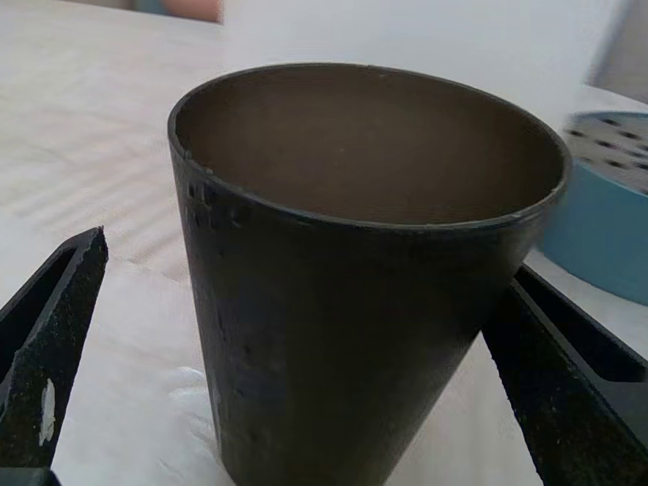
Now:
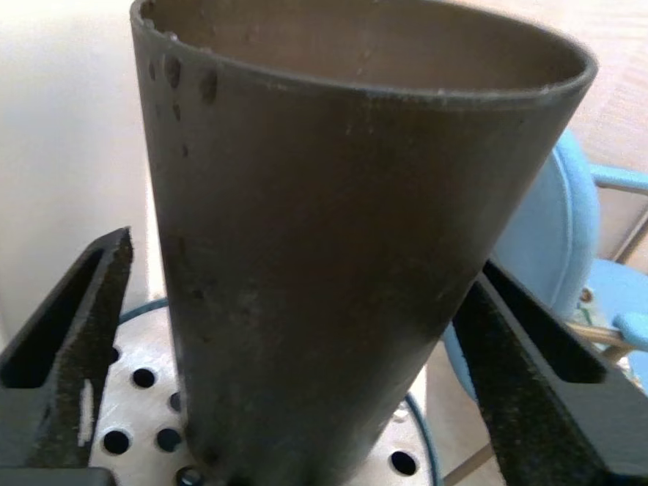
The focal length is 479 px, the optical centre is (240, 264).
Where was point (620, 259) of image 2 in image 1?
out of view
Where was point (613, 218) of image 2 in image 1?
out of view
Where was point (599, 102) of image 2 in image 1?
out of view
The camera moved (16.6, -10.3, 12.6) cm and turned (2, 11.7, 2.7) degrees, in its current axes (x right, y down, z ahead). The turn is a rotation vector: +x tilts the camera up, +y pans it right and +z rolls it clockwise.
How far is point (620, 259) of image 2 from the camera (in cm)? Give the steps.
In image 1: out of view, so can't triangulate
Depth ≈ 106.5 cm
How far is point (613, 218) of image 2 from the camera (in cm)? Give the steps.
In image 1: out of view, so can't triangulate
Depth ≈ 102.7 cm
